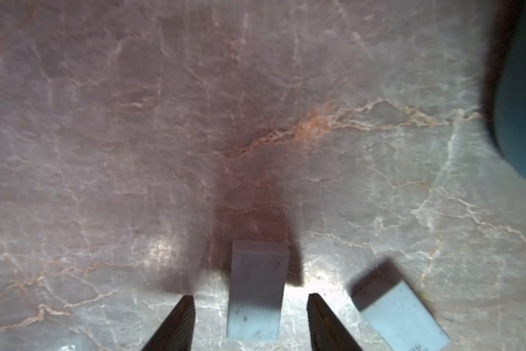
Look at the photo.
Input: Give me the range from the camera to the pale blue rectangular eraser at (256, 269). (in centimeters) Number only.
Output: 9.1
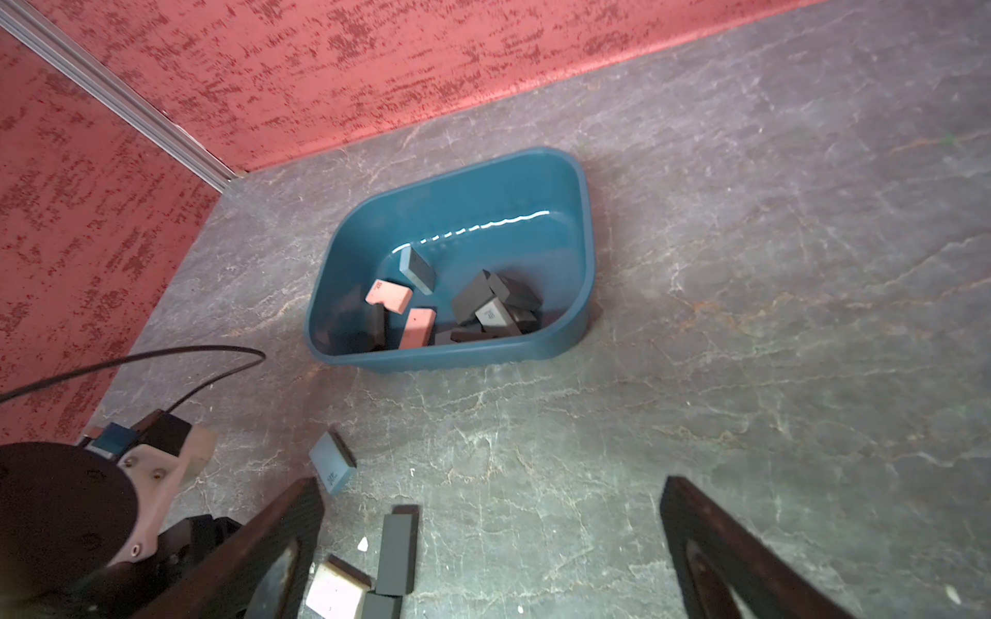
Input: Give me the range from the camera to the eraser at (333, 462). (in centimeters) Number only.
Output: 29.4
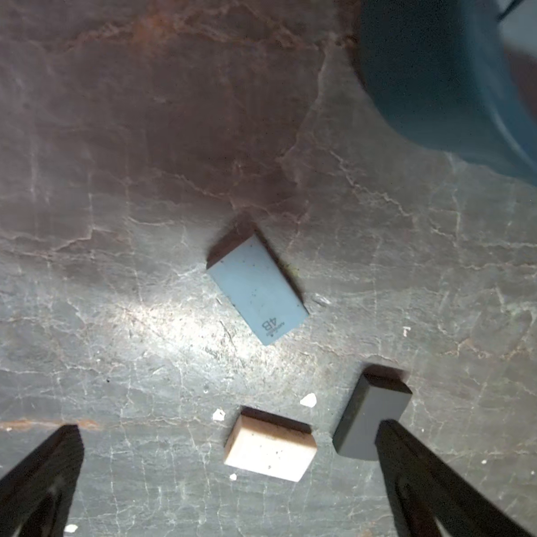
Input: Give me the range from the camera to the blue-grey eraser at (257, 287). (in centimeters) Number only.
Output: 12.7
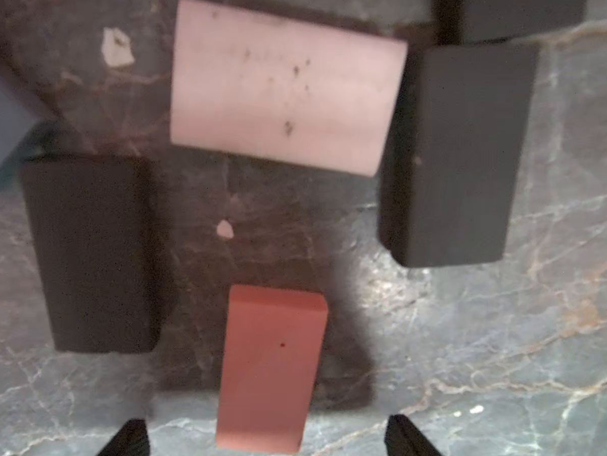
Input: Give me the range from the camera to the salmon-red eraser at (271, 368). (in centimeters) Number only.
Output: 8.8
